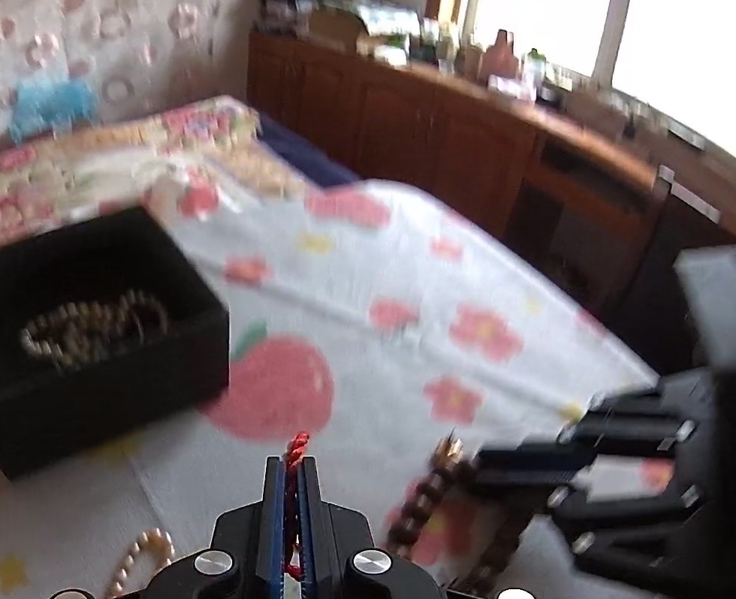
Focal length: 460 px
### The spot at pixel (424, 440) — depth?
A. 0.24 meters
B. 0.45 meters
A. 0.24 meters

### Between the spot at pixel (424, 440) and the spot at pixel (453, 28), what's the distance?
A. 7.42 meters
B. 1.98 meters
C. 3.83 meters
B. 1.98 meters

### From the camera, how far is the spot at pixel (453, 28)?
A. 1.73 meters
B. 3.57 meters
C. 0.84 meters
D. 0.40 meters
A. 1.73 meters

